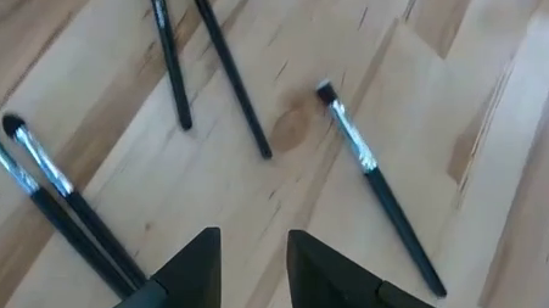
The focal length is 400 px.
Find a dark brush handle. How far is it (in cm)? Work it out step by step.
Position in the image: (377, 183)
Edges: (371, 170), (440, 296)
Span in the image = √((440 - 371)² + (296 - 170)²) = 144 px
Real span ≈ 8.1 cm
Depth = focal length · real span / span in the image = 400 · 8.1 / 144 = 22.5 cm
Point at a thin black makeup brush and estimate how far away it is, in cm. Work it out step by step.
Position in the image: (326, 94)
Edges: (322, 83), (444, 296)
Span in the image = √((444 - 322)² + (296 - 83)²) = 245 px
Real span ≈ 13.5 cm
Depth = focal length · real span / span in the image = 400 · 13.5 / 245 = 22.0 cm
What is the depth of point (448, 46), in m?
0.244
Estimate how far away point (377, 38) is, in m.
0.225
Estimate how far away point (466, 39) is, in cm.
25.1
